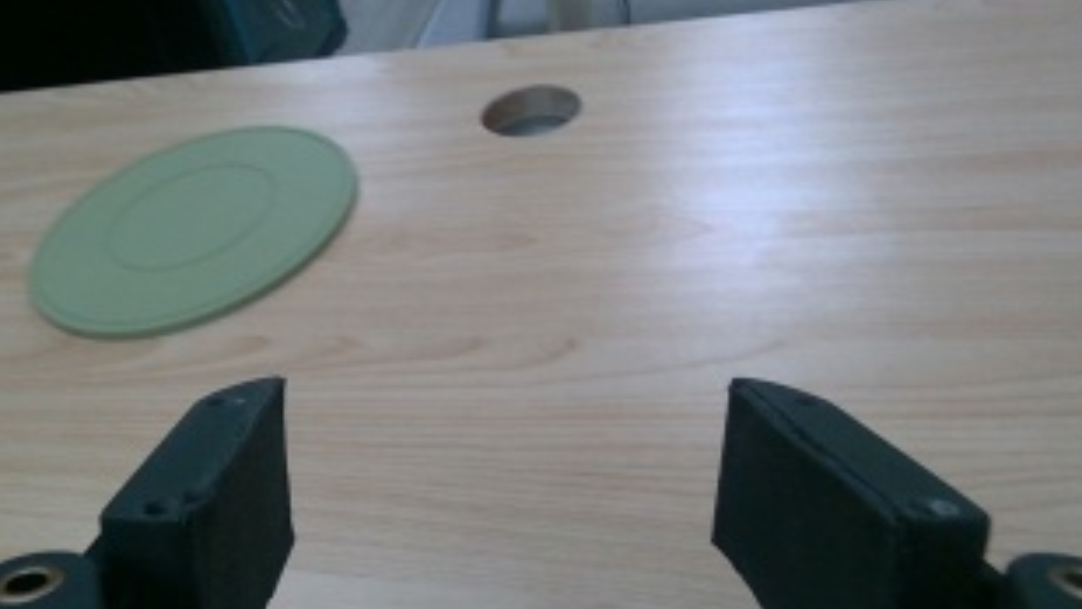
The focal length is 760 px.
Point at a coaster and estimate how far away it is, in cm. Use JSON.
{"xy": [201, 225], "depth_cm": 35.0}
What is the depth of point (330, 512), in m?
0.232
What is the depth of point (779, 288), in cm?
25.6
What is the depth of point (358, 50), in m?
1.967
